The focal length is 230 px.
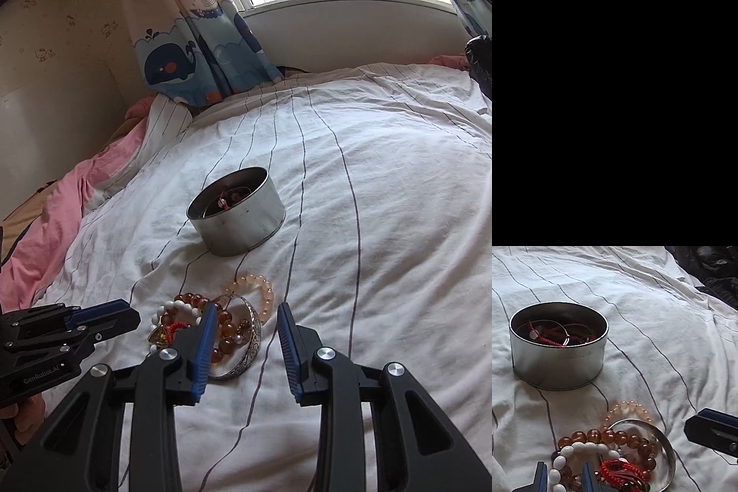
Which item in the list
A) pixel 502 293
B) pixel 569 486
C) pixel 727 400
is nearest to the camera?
pixel 569 486

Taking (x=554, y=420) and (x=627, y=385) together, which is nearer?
(x=554, y=420)

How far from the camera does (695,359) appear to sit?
0.309 m

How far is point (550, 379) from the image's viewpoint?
20.2cm

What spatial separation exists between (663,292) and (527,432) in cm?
55.1

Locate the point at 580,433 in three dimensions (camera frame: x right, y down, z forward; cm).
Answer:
(-2.5, 4.9, 16.8)

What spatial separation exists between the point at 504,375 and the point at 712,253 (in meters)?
0.849

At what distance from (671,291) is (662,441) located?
1.726 feet

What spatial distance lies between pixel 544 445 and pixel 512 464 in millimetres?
29

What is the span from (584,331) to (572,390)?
78mm

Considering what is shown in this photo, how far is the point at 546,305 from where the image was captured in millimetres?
250

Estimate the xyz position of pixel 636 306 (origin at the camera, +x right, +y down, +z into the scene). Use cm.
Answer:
(4.0, -10.9, 39.4)

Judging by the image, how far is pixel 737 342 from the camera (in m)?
0.449

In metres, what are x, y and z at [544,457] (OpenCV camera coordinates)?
(-0.049, 0.063, 0.149)

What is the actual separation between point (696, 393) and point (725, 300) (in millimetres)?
580

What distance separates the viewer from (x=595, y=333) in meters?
0.251

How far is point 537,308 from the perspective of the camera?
24.4 cm

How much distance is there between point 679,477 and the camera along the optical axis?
175mm

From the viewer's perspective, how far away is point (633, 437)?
18.1 centimetres

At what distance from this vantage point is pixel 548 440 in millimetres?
161

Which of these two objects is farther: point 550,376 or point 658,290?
point 658,290

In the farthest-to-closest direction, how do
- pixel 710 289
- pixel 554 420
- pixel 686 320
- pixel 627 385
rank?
pixel 710 289, pixel 686 320, pixel 627 385, pixel 554 420

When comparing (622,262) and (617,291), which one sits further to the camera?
(622,262)
